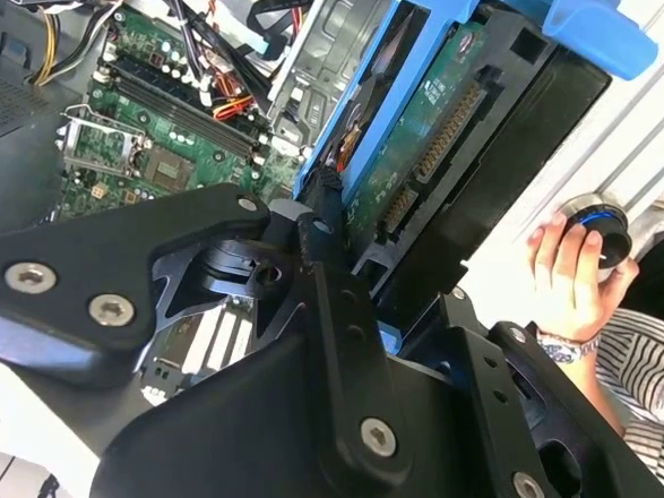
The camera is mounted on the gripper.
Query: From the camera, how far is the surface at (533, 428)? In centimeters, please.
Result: 10.1 cm
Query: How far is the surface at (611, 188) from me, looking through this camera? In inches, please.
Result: 17.8 in
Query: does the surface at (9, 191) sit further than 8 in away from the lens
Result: yes
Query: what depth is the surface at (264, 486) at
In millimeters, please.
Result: 57 mm
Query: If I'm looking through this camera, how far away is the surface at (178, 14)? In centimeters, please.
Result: 30.8 cm
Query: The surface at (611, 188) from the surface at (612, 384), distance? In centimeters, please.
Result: 39.5 cm
